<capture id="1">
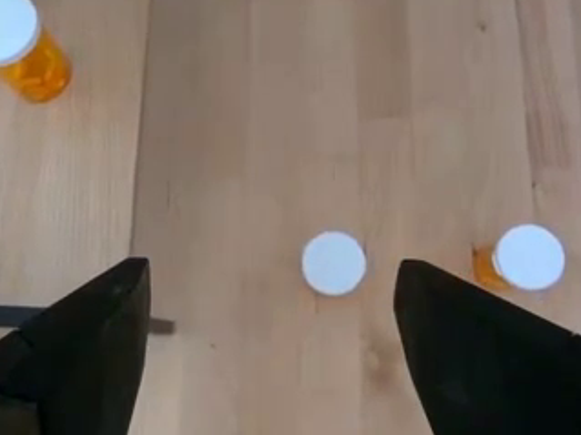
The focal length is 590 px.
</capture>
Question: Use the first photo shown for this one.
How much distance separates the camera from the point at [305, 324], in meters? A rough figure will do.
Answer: roughly 0.48 m

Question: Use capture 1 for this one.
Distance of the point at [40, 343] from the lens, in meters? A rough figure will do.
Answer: roughly 0.07 m

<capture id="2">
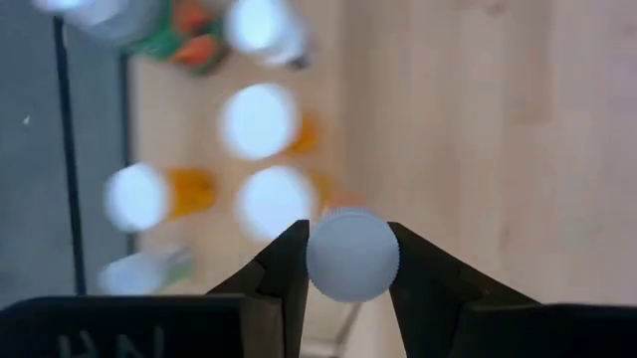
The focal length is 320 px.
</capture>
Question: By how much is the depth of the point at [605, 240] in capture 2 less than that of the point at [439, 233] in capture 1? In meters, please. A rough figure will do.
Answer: 0.18 m

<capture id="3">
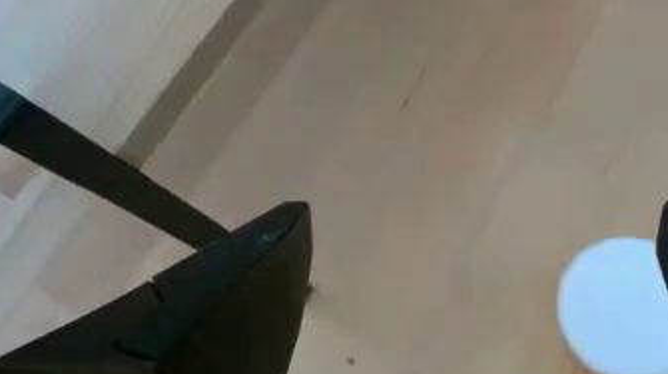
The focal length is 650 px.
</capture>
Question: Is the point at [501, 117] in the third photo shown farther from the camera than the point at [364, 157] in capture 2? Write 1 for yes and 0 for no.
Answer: 0

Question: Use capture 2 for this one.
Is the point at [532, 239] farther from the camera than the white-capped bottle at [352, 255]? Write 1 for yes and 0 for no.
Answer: 1

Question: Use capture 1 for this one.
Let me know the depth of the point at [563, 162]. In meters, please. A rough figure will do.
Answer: roughly 0.53 m

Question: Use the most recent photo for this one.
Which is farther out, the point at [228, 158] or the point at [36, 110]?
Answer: the point at [228, 158]

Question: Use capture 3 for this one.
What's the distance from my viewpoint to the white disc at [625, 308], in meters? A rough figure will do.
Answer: roughly 0.19 m

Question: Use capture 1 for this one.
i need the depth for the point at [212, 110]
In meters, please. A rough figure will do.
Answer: roughly 0.53 m

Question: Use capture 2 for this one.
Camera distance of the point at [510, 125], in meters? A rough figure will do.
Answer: roughly 0.35 m

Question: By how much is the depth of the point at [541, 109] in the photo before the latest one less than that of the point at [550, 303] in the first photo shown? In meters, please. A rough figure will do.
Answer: 0.16 m

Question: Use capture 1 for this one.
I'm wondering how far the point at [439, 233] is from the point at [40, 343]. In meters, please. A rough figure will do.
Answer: roughly 0.46 m

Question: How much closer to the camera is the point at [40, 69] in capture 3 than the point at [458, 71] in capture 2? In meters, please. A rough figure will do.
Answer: 0.17 m

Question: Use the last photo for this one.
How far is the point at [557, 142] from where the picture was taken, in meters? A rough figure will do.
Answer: roughly 0.29 m

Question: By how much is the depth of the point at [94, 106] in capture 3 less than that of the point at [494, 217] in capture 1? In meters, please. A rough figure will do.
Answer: 0.34 m

